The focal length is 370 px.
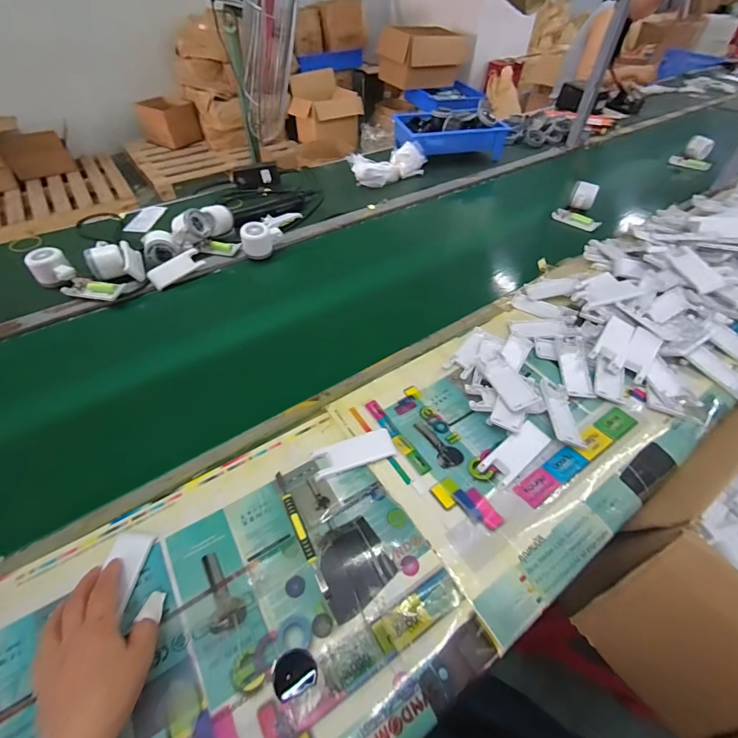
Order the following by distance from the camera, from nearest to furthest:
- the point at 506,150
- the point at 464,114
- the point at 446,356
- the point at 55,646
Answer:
the point at 55,646 → the point at 446,356 → the point at 464,114 → the point at 506,150

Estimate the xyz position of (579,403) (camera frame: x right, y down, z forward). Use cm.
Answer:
(30.2, 5.0, 53.3)

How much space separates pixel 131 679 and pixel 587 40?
7.679ft

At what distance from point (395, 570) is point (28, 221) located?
283.2 cm

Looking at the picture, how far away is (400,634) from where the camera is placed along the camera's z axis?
346mm

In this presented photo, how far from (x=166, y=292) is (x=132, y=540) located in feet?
1.561

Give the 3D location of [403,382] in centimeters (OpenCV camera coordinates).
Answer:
(5.1, 2.0, 54.7)

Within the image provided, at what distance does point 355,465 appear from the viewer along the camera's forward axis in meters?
0.453

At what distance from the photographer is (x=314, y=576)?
37.6cm

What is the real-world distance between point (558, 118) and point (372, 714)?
160.5 centimetres

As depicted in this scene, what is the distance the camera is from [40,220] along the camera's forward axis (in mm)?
2136

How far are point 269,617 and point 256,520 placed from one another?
0.319 ft

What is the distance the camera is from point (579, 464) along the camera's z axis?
458mm

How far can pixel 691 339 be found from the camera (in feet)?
1.830

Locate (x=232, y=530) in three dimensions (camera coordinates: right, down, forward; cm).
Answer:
(-15.0, 17.7, 40.7)

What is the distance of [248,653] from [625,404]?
1.784ft

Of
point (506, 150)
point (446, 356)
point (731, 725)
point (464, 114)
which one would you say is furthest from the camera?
point (506, 150)

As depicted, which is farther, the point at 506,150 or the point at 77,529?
the point at 506,150

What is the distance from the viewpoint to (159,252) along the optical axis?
0.724m

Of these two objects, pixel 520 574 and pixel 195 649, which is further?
pixel 520 574

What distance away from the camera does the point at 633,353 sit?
548 mm

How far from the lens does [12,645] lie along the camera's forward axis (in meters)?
0.341

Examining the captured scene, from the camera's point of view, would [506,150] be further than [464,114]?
Yes
